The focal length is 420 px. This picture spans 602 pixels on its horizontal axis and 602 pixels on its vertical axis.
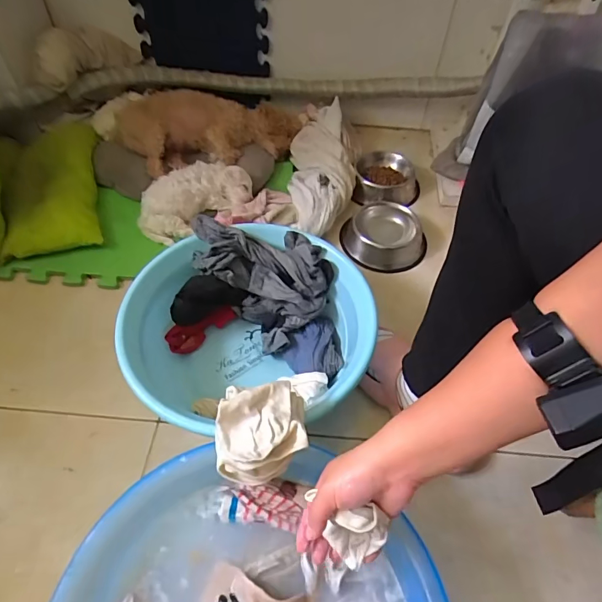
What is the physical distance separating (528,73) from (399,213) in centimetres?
33.1

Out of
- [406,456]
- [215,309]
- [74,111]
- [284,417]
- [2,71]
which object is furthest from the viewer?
[74,111]

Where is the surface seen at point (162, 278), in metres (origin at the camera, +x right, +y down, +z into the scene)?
(-0.208, -0.033, 0.637)

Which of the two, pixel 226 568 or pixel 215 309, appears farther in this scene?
pixel 215 309

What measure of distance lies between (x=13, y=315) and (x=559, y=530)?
0.890 meters

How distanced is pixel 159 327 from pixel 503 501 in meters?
0.534

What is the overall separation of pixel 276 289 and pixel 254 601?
1.277 ft

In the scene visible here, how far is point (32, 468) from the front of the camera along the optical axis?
0.577 m

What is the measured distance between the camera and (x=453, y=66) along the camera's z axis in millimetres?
955

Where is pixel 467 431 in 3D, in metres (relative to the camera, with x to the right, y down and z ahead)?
(0.129, 0.101, 0.329)

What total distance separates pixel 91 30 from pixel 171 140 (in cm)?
28.8

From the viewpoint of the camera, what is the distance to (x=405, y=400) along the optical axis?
1.882 ft

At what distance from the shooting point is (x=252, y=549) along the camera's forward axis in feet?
1.505

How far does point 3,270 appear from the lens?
2.525ft

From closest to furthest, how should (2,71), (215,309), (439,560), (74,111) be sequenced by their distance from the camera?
(439,560) < (215,309) < (2,71) < (74,111)

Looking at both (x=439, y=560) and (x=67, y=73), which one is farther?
(x=67, y=73)

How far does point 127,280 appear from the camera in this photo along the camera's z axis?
77.4 cm

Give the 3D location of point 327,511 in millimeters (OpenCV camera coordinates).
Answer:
(23, 185, 372)

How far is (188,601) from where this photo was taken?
43.1cm

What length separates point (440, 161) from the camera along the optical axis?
965 mm

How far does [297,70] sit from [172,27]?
0.351m

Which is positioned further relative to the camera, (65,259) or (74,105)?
(74,105)

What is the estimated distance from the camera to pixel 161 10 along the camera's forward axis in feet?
3.267
